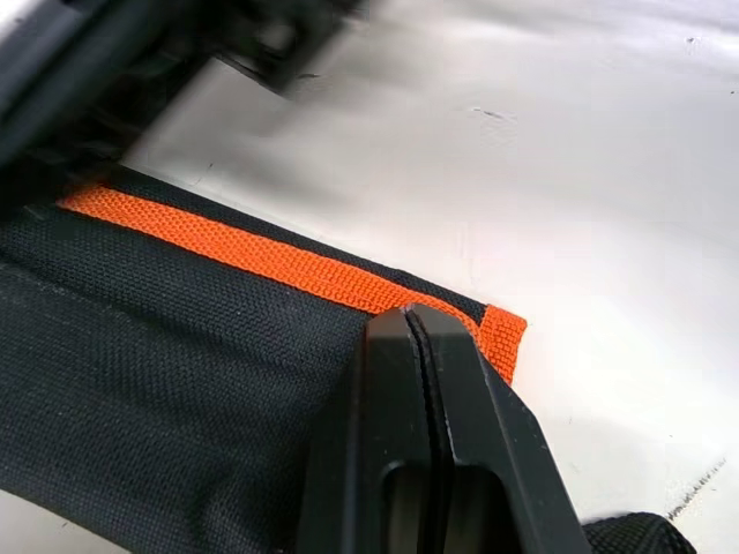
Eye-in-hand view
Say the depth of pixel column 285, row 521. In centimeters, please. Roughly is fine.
Its depth is about 8 centimeters.
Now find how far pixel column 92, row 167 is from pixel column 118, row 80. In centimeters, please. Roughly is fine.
roughly 2 centimeters
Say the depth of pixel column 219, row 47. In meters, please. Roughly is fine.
The camera is 0.10 meters from pixel column 219, row 47.
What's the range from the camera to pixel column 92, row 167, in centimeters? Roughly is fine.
10 centimeters or so.
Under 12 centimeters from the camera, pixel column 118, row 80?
yes
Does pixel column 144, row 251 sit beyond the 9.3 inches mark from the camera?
no
